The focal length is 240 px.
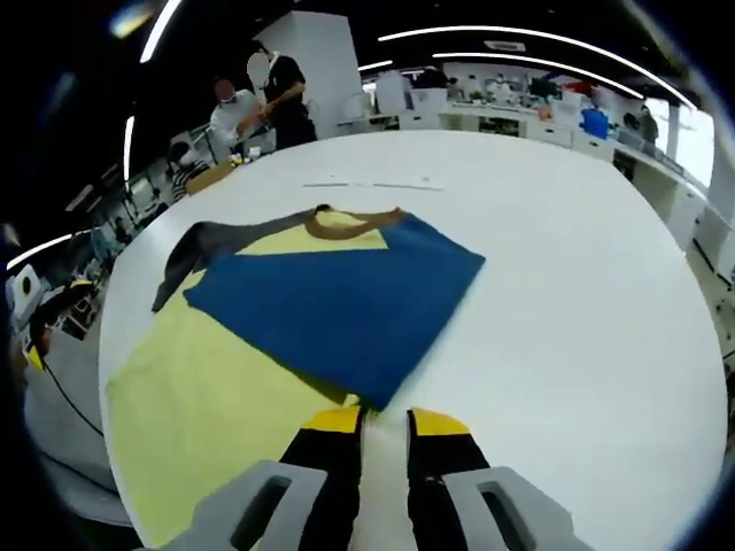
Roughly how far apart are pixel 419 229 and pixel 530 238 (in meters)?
0.120

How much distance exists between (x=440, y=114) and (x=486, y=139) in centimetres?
159.7

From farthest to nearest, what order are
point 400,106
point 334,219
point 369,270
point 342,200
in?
point 400,106 > point 342,200 > point 334,219 > point 369,270

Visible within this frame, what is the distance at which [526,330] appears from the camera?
0.483 feet

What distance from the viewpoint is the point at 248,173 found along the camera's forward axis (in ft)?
2.735

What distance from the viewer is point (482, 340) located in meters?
0.150

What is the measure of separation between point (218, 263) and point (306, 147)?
954mm

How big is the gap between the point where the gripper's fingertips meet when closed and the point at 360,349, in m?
0.039

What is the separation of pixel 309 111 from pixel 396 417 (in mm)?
1786

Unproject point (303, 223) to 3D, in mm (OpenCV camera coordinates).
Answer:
(-102, -96, 304)

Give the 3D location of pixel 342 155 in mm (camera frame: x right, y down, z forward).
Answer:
(-107, -399, 606)

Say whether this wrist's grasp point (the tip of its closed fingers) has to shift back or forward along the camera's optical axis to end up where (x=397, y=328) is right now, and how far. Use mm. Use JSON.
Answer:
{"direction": "forward", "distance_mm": 28}

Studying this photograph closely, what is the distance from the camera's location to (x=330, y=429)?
7.4 centimetres

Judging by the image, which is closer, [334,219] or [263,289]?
[263,289]

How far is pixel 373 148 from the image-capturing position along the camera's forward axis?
0.604 meters

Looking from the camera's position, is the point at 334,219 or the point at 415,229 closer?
the point at 415,229

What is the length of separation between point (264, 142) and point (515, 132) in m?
4.237

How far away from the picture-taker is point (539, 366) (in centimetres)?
12.6

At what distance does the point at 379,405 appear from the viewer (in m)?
0.127

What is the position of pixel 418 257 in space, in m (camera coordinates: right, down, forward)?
(0.034, -0.033, 0.211)

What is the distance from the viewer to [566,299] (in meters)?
0.156

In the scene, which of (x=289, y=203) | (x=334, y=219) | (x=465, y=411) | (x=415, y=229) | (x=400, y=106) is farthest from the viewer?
(x=400, y=106)

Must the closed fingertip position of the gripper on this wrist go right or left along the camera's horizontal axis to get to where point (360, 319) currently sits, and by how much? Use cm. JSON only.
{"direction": "left", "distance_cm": 2.5}

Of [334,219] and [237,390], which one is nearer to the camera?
[237,390]

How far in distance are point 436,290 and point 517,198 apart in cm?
22.7

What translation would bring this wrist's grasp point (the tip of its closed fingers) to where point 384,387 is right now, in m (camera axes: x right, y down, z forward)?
(-0.009, -0.004, 0.002)

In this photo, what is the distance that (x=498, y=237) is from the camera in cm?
22.4
